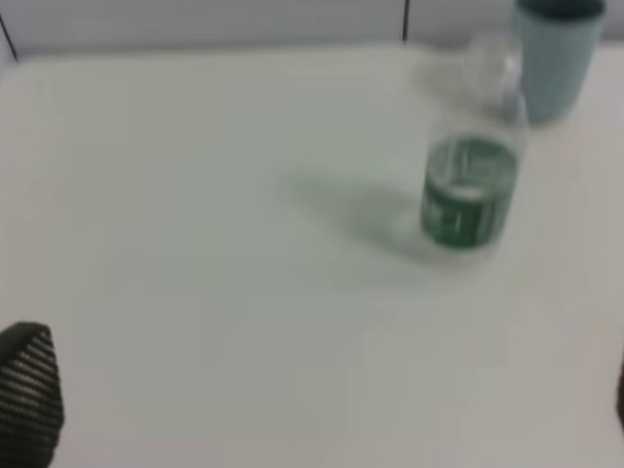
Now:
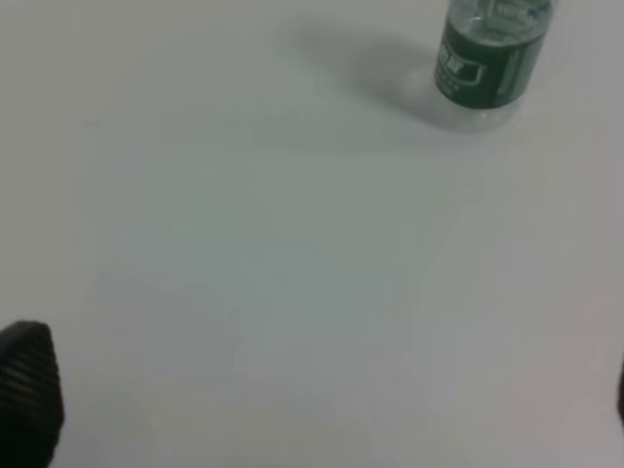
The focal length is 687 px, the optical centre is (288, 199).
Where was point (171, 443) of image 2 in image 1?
out of view
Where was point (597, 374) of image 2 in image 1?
out of view
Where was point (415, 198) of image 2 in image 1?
[409, 334]
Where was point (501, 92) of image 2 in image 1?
[480, 232]
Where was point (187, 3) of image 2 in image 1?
[195, 158]
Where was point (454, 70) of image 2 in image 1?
[436, 216]
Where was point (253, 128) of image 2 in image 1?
[257, 271]
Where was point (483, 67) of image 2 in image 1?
[461, 213]
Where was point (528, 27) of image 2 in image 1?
[499, 180]
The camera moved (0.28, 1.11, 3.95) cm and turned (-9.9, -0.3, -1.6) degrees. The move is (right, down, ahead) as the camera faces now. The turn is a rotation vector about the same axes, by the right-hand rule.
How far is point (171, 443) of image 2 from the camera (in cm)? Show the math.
In image 1: out of view, so can't triangulate
Depth by eye ≈ 29.5 cm
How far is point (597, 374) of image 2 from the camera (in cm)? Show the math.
In image 1: out of view, so can't triangulate
Depth by eye ≈ 31.0 cm
